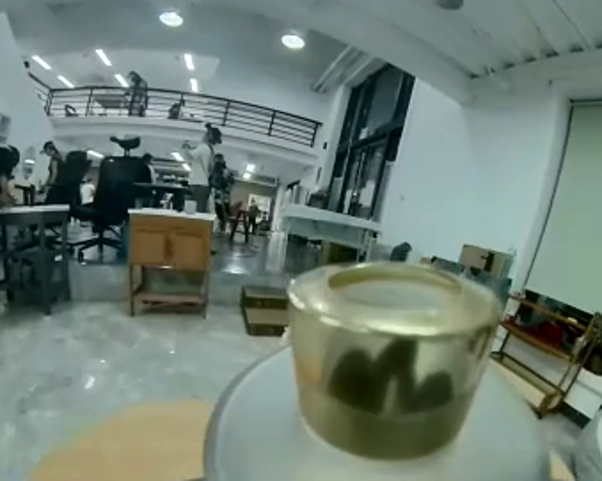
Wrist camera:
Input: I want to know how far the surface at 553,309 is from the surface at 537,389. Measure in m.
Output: 0.73 m.
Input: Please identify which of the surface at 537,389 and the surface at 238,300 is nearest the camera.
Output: The surface at 537,389.
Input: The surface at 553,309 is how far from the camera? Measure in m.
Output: 1.50 m.
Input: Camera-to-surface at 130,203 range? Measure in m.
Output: 2.73 m.
